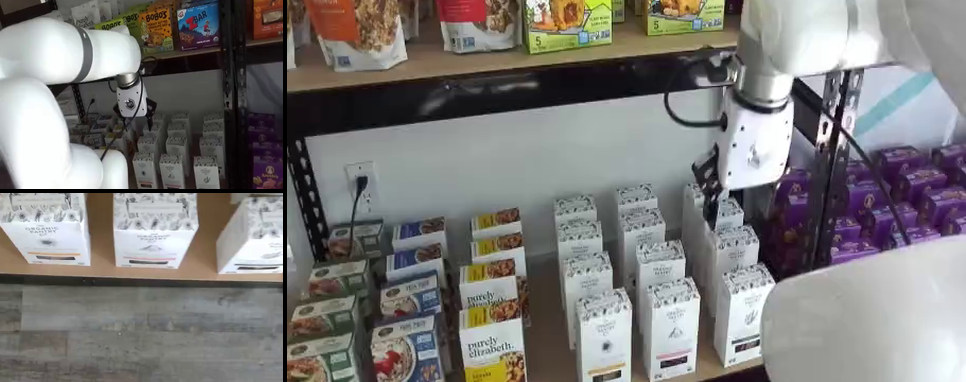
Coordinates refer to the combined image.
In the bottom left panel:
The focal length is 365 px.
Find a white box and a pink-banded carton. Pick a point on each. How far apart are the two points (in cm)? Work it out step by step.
White box: pixel (260, 236), depth ≈ 52.2 cm
Pink-banded carton: pixel (155, 226), depth ≈ 52.7 cm
Offset in the image plane ≈ 14.9 cm
Depth offset = 52.7 - 52.2 = 0.5 cm
Straight-line distance = √(offset in the image plane² + depth offset²) = √(14.9² + 0.5²) = 14.9 cm
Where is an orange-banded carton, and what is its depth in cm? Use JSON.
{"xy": [45, 224], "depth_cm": 53.3}
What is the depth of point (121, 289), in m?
0.774
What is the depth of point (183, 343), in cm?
75.3
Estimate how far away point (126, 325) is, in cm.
76.1
